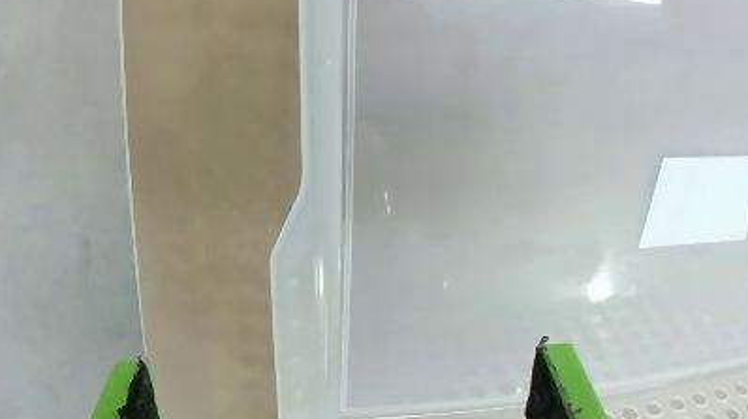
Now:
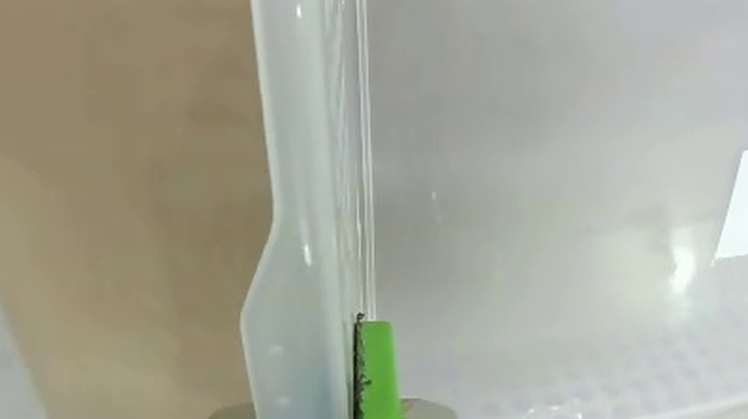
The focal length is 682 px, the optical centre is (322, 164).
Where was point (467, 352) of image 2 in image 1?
[523, 307]
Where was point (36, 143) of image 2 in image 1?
[220, 88]
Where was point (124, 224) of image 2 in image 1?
[281, 168]
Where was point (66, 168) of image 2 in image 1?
[242, 113]
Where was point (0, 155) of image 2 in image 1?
[181, 94]
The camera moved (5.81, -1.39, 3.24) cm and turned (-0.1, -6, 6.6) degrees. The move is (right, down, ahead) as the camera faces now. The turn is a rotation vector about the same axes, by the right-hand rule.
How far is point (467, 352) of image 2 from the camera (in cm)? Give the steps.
Match in image 1: (523, 307)
Lens distortion: too large to triangulate
Estimated depth ≈ 19.0 cm
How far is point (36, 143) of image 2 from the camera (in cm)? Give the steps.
Match in image 1: (220, 88)
Lens distortion: too large to triangulate
Estimated depth ≈ 15.5 cm
